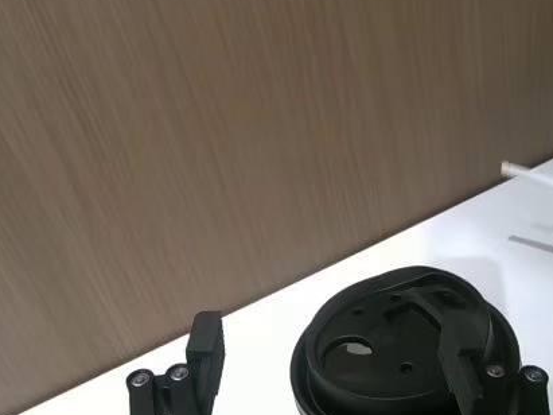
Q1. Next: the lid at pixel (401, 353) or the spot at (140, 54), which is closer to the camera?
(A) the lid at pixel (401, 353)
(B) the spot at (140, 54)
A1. A

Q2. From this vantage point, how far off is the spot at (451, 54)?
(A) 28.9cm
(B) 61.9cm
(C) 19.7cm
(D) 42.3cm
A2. D

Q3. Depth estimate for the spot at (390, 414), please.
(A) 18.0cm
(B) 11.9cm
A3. A

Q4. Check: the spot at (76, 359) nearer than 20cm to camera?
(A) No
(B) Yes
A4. A

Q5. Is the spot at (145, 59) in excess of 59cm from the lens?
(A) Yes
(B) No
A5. B

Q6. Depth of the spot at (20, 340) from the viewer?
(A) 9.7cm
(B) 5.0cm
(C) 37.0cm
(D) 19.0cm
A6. C

